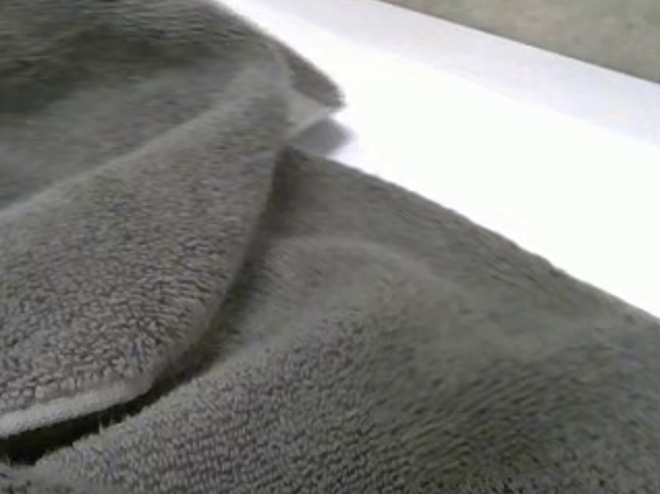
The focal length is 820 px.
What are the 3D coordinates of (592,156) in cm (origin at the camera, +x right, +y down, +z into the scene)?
(15.0, -5.3, 48.4)

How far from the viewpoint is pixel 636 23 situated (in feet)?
2.196

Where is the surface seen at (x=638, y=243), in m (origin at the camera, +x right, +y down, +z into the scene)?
(0.138, -0.002, 0.383)

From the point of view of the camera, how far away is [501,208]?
393 mm

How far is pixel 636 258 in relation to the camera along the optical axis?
1.202 ft

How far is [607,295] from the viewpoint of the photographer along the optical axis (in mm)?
322

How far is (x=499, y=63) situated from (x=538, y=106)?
4.29 inches

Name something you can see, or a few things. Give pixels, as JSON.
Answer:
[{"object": "towel", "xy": [283, 387]}]

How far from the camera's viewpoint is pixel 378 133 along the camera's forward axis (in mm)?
463

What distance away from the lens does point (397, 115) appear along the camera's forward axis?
500 mm

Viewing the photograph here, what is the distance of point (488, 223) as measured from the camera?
0.375 meters

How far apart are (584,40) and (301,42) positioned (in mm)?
249

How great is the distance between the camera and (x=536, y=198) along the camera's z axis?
41.4 centimetres
